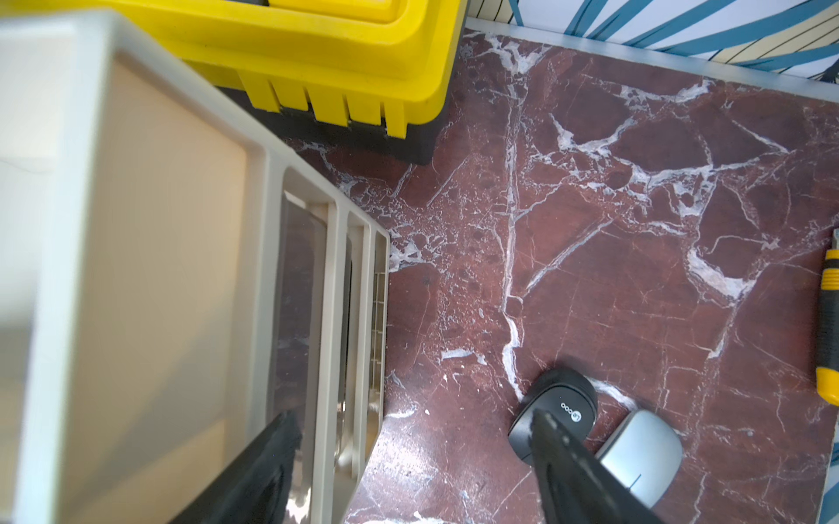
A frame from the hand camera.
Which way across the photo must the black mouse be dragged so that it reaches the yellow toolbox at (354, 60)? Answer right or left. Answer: left
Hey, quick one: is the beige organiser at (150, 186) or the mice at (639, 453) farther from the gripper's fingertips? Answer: the mice
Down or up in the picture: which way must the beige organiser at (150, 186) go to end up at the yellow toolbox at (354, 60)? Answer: up
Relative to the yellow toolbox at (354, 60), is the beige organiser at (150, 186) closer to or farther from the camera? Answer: closer
